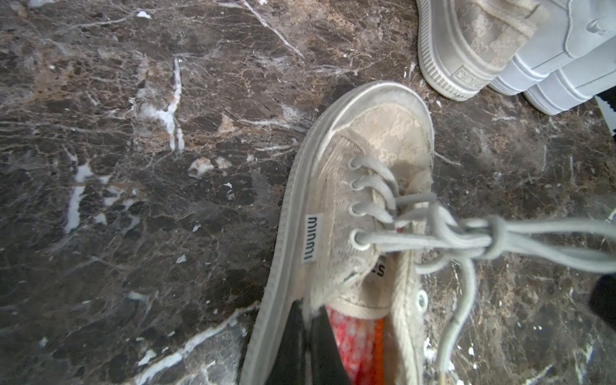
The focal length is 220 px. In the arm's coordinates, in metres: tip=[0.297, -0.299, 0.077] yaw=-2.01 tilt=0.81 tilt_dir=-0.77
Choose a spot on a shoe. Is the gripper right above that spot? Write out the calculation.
Shoe: pixel (540, 59)
Going straight down, the gripper lands at: (275, 288)
Gap right in the image ≈ 0.270 m
Gap up in the image ≈ 0.209 m
Image right, in the arm's axes = (cos(yaw), sin(yaw)) = (cos(-2.01), sin(-2.01)) = (-0.425, -0.905)
Image up, in the arm's axes = (-sin(yaw), cos(yaw)) = (0.905, -0.425)
Move = gap right × image right + gap up × image up = 0.270 × (-0.425, -0.905) + 0.209 × (0.905, -0.425) = (0.074, -0.333) m
New position = tip + move = (0.297, -0.299) + (0.074, -0.333) = (0.371, -0.632) m
Length of the move = √(0.074² + (-0.333)²) = 0.341 m
Lined up (within 0.02 m)? 0.341 ≥ 0.02, so no
